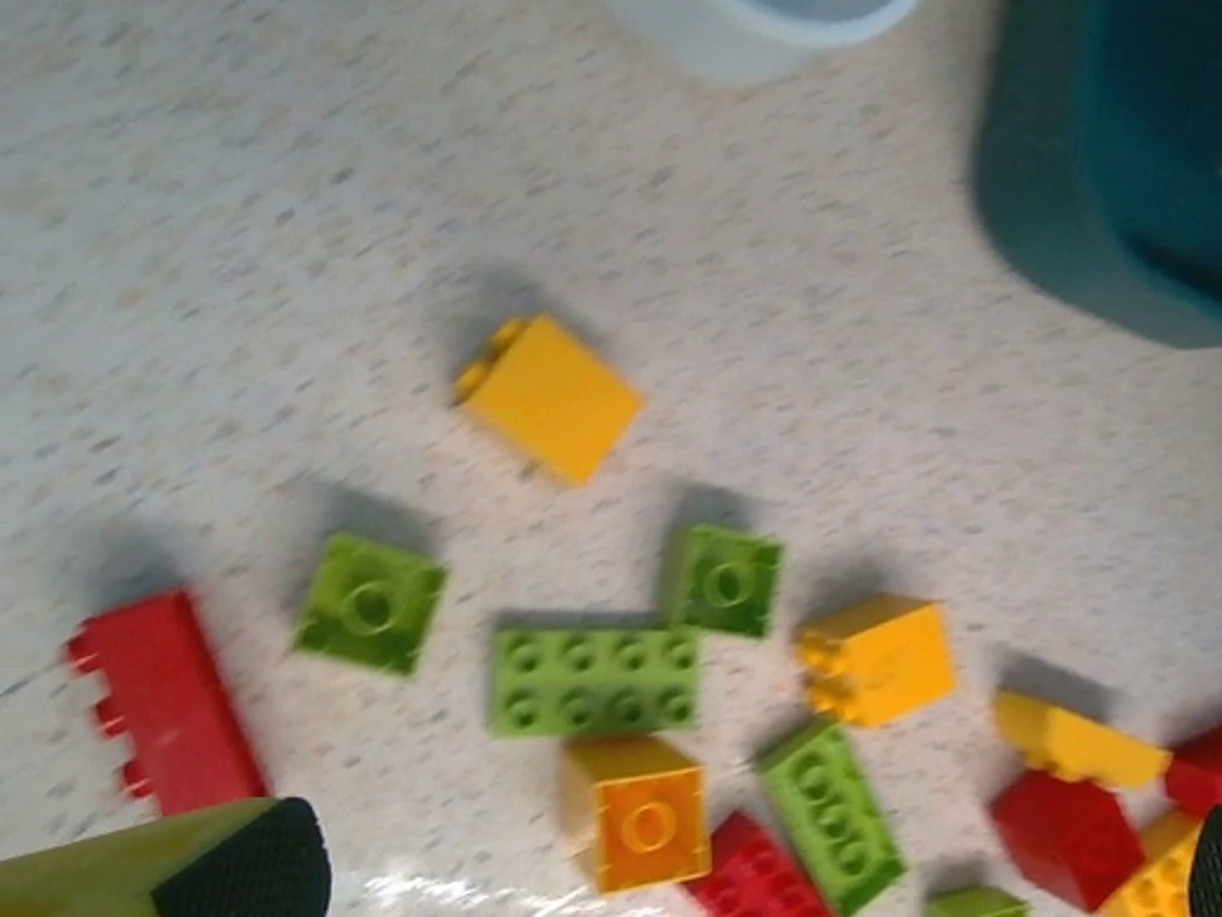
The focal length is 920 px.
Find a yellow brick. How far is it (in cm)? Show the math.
Pixel: (1065, 744)
Edge pixels: (995, 717), (1155, 779)
Apparent span = √((1155 − 995)² + (779 − 717)²) = 172 px
Real span ≈ 6.4 cm
Depth = focal length × real span ÷ apparent span = 920 × 6.4 ÷ 172 = 34.2 cm
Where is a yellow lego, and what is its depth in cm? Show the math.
Pixel: (539, 386)
Edge pixels: (514, 441), (585, 348)
Apparent span = √((585 − 514)² + (441 − 348)²) = 117 px
Real span ≈ 3.2 cm
Depth = focal length × real span ÷ apparent span = 920 × 3.2 ÷ 117 = 25.2 cm
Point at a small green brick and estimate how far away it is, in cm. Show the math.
Pixel: (821, 795)
Edge pixels: (793, 839), (872, 798)
Apparent span = √((872 − 793)² + (839 − 798)²) = 89 px
Real span ≈ 3.2 cm
Depth = focal length × real span ÷ apparent span = 920 × 3.2 ÷ 89 = 33.1 cm
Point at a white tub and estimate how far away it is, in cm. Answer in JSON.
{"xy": [736, 15], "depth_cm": 23.0}
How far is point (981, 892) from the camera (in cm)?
34.1
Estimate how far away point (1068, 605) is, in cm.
36.6
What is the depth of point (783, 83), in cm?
30.9
